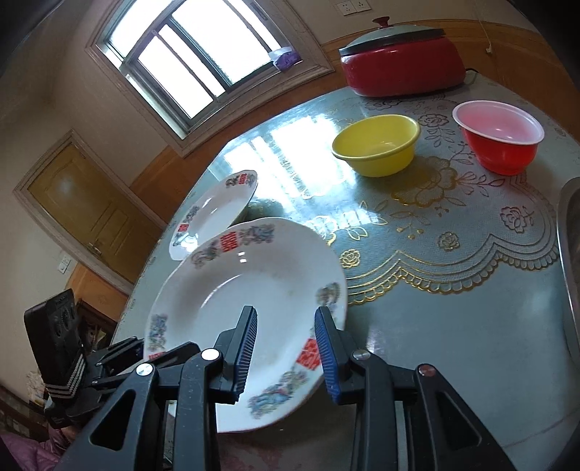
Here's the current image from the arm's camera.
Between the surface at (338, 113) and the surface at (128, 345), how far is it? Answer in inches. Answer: 23.1 in
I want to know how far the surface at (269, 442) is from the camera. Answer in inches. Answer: 5.2 in
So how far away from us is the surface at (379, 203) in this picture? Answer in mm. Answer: 221 mm
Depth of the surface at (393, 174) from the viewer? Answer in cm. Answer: 23.4 cm
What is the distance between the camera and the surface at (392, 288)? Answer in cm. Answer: 16.3 cm
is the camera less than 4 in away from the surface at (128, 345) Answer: Nope
